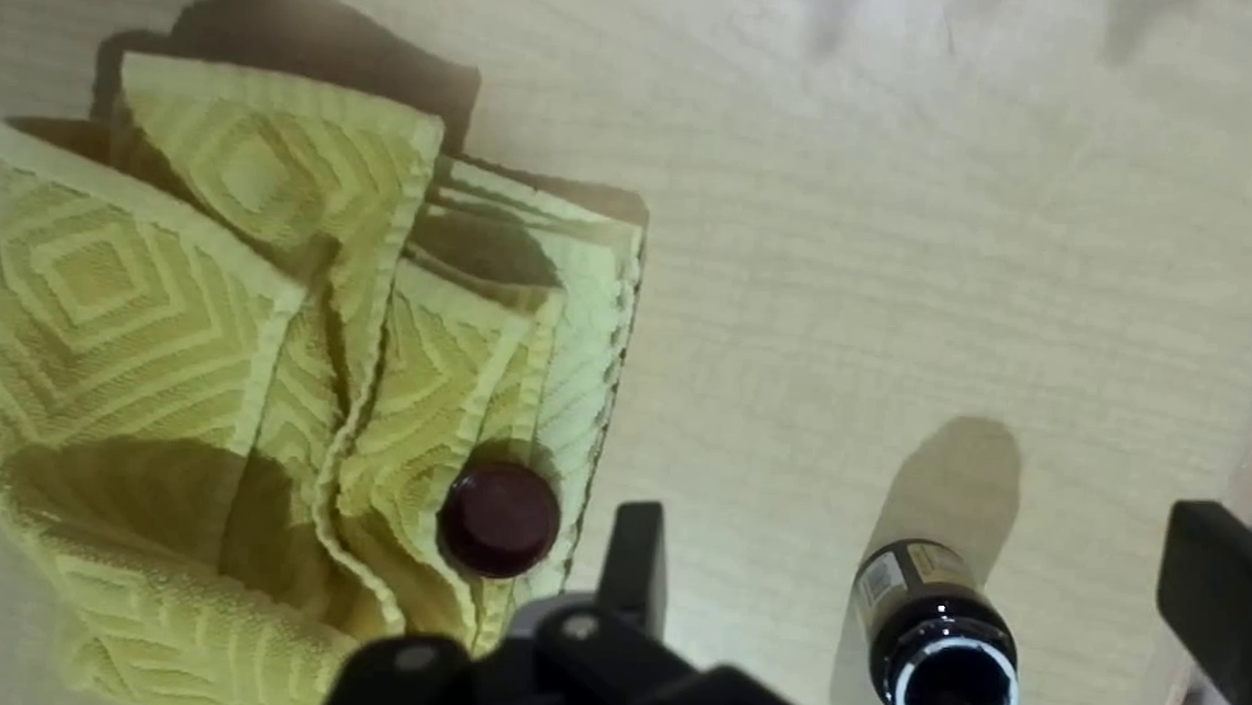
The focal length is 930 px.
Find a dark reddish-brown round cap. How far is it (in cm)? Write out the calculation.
Location: (501, 518)
Opposite edges: (447, 491), (551, 548)
Size in pixels = √((551 − 447)² + (548 − 491)²) = 119 px
Physical size ≈ 4.1 cm
Distance = focal length × physical size / size in pixels = 930 × 4.1 / 119 = 32.0 cm
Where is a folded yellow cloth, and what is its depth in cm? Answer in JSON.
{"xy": [141, 306], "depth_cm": 29.6}
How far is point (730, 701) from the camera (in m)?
0.094
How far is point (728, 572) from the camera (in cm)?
35.8
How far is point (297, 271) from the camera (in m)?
0.301
